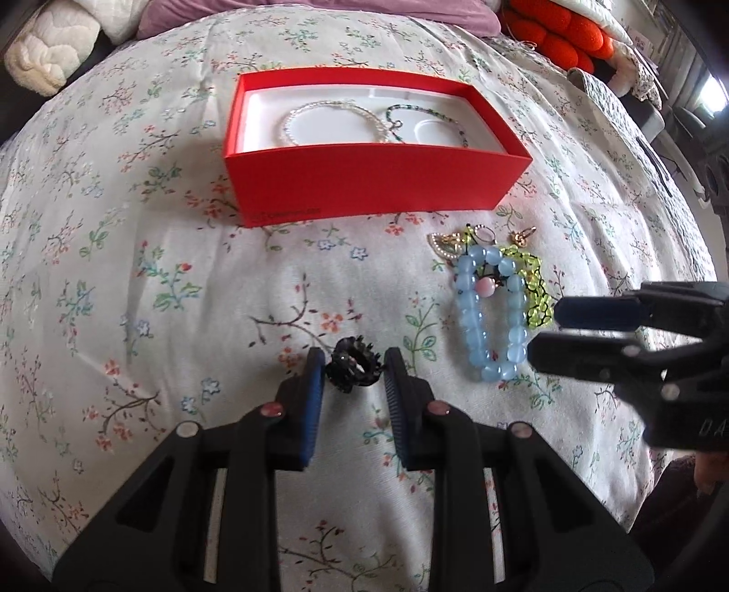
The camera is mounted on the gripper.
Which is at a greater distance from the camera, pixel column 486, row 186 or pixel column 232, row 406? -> pixel column 486, row 186
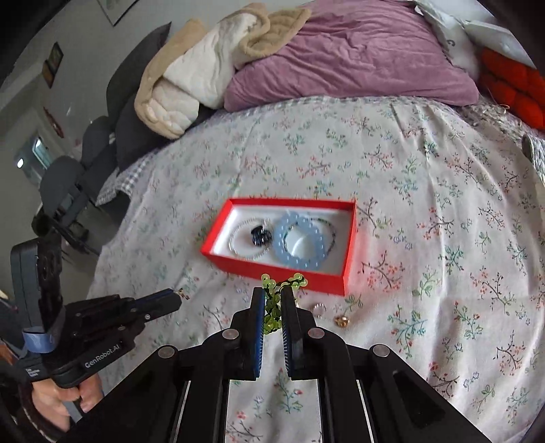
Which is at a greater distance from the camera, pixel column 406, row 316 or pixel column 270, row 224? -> pixel column 270, row 224
